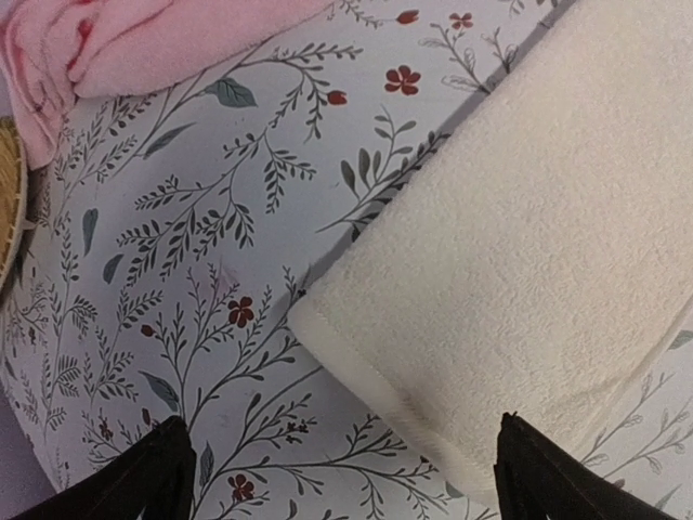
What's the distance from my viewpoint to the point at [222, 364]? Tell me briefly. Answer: The point at [222, 364] sits about 164 mm away.
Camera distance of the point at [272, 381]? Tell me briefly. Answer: About 155 mm.
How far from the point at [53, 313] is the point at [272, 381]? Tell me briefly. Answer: That's roughly 188 mm.
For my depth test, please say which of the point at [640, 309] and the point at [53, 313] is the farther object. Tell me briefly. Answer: My answer is the point at [53, 313].
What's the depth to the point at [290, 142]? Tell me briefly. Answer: Around 165 mm.
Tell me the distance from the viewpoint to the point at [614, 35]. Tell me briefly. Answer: 124 mm or so.
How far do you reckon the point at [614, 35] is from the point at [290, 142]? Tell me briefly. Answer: Around 171 mm, point to point.
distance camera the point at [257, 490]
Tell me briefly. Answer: Looks like 152 mm.
